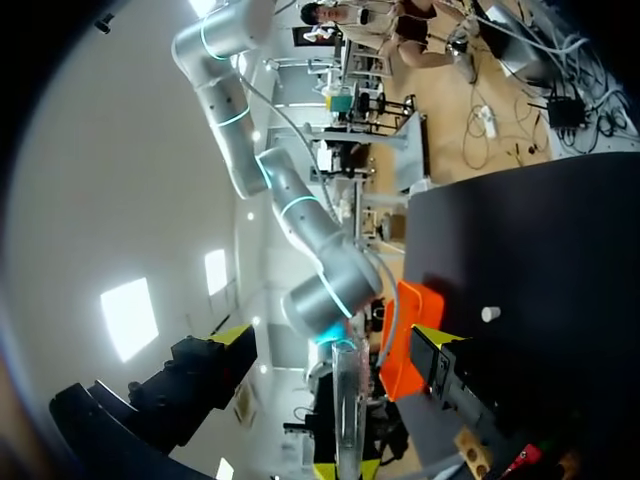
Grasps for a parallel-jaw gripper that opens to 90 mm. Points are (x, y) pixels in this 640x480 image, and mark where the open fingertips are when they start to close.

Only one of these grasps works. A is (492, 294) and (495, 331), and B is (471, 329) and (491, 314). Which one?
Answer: A

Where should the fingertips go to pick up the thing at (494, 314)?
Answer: [[493, 299], [495, 326]]

